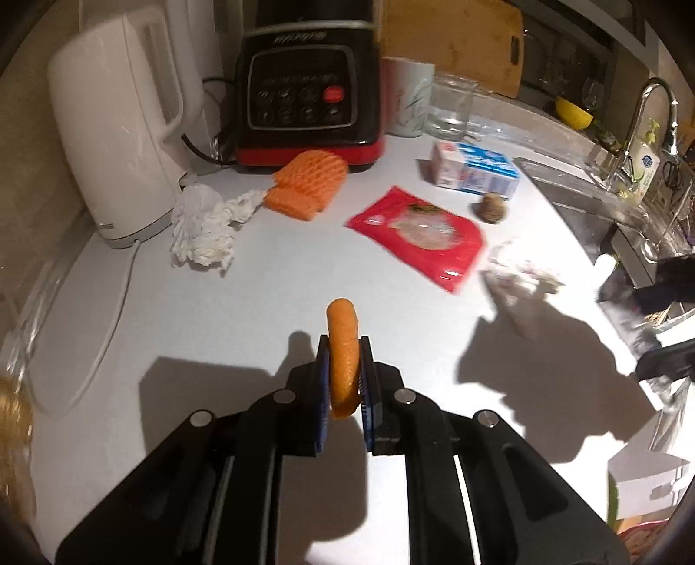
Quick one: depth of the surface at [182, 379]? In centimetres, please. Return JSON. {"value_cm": 14.8}
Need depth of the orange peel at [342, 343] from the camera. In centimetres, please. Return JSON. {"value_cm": 10.7}
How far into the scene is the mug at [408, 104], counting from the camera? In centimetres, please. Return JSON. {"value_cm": 34.3}
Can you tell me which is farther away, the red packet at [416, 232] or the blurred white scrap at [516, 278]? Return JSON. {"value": "red packet"}
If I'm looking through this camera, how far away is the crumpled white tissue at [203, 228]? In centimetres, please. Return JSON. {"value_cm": 20.6}
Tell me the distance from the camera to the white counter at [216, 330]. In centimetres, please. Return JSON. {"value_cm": 17.3}
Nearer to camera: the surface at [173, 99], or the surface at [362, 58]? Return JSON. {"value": "surface at [173, 99]"}
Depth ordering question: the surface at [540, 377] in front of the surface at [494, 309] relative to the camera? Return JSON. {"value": true}
